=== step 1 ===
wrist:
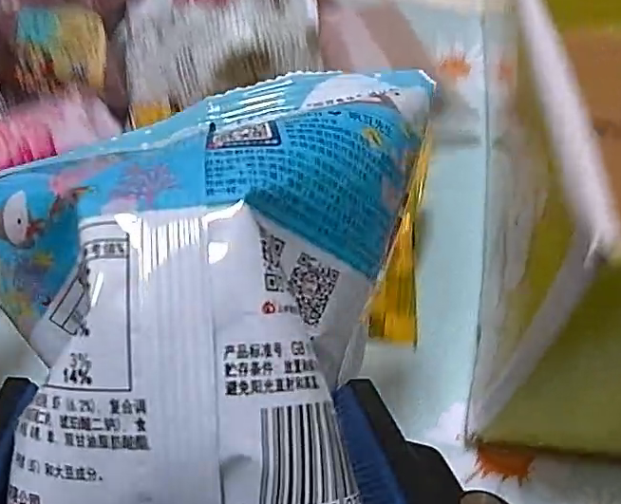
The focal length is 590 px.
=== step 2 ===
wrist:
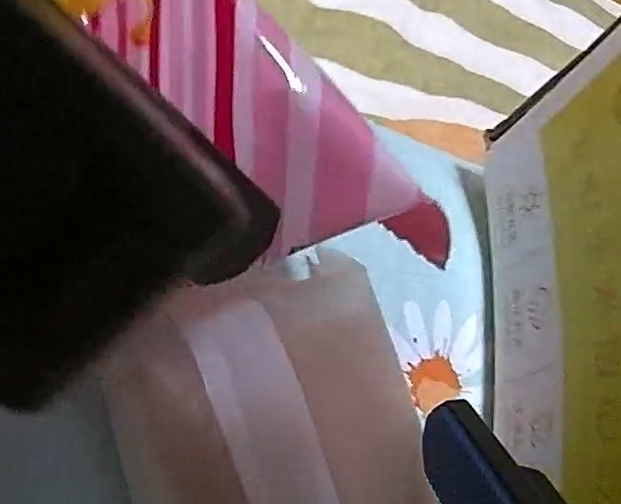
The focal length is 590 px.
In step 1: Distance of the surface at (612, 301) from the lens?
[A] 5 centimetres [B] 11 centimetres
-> B
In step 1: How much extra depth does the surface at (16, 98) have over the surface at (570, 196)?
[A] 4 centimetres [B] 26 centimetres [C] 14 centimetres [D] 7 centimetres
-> C
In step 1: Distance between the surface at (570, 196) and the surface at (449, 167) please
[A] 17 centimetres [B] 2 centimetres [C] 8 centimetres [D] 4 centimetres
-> A
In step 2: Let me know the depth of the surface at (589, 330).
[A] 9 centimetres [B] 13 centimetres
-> B
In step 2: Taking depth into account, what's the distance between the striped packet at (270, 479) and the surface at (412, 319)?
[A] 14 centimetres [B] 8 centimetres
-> B
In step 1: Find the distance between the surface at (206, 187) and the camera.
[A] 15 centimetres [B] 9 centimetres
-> B
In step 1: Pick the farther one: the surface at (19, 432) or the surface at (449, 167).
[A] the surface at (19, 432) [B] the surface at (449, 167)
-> B
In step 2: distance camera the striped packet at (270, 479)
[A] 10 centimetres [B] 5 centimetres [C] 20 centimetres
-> A
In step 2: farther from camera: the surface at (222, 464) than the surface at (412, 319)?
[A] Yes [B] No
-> B
